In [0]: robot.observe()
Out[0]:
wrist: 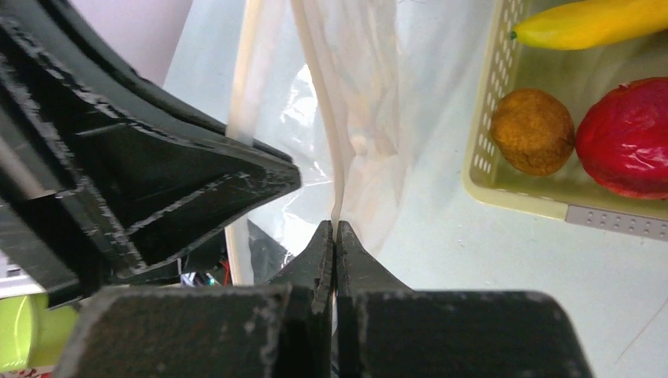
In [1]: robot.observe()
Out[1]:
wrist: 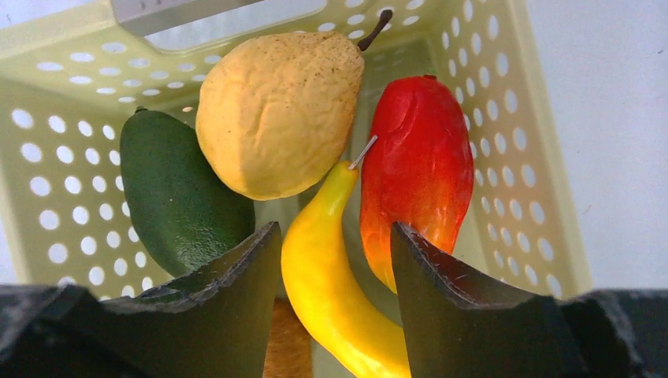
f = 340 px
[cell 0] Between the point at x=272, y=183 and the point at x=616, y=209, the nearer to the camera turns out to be the point at x=272, y=183.
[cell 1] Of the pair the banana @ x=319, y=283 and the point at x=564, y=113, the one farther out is the point at x=564, y=113.
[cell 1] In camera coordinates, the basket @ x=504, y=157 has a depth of 15.4 cm.
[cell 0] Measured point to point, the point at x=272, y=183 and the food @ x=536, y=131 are 18.3 cm apart.
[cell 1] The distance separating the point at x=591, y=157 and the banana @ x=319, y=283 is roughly 17.2 cm.
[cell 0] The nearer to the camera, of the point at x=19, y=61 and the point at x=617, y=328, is the point at x=19, y=61.
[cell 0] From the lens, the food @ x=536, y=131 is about 22.8 cm away.
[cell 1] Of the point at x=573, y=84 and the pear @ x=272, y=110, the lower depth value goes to the pear @ x=272, y=110.
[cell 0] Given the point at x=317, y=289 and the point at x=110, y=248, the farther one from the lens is the point at x=110, y=248.
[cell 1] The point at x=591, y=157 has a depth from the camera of 19.5 cm.
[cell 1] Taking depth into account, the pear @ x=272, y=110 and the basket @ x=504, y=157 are 10.6 cm apart.
